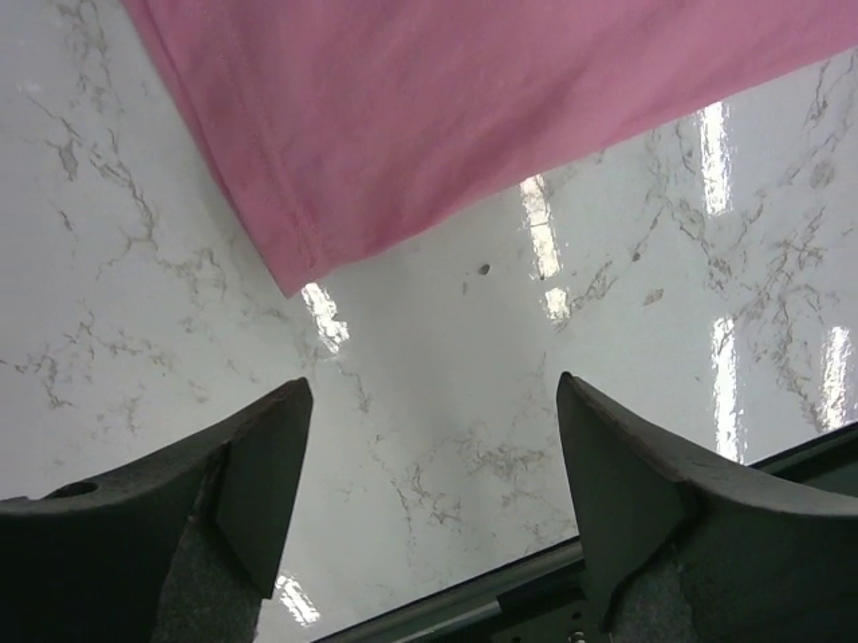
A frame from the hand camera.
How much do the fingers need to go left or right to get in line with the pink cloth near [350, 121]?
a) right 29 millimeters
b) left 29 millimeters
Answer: b) left 29 millimeters
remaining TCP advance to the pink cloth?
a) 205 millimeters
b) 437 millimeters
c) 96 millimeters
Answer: c) 96 millimeters
